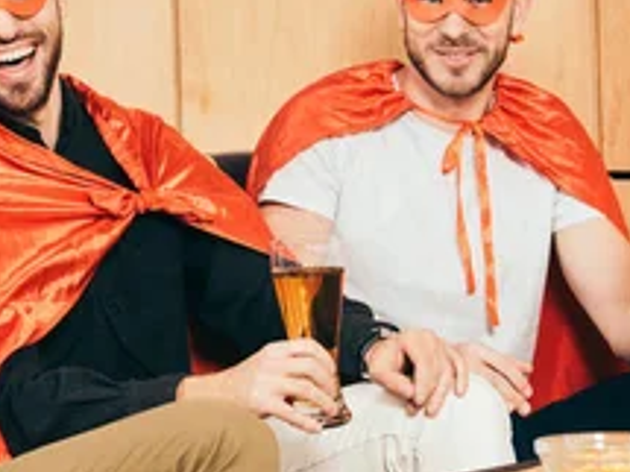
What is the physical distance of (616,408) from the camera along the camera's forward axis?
391 centimetres

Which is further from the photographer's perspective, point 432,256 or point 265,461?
point 432,256

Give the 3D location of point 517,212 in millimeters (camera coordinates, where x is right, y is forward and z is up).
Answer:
(309, 4119, 36)

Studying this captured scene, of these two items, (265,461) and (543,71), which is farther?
(543,71)

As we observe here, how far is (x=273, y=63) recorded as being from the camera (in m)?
4.75

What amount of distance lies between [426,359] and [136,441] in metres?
0.55

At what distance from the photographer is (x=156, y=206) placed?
3793mm

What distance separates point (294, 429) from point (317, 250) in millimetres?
467

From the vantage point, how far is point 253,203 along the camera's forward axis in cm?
401

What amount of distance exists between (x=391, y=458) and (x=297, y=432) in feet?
0.43

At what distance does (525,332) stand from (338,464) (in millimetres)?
593

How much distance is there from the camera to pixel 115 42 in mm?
4913

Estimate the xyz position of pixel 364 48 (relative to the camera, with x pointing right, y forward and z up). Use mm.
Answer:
(87, 4675, 326)

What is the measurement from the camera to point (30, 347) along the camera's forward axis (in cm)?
361

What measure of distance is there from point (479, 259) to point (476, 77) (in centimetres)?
28

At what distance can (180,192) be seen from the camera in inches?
151

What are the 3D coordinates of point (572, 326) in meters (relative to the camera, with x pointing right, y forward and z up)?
(0.41, 4.27, -0.14)

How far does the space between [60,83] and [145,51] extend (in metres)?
0.99

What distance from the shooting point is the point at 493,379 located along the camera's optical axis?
149 inches

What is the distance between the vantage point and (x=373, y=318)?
3902 millimetres
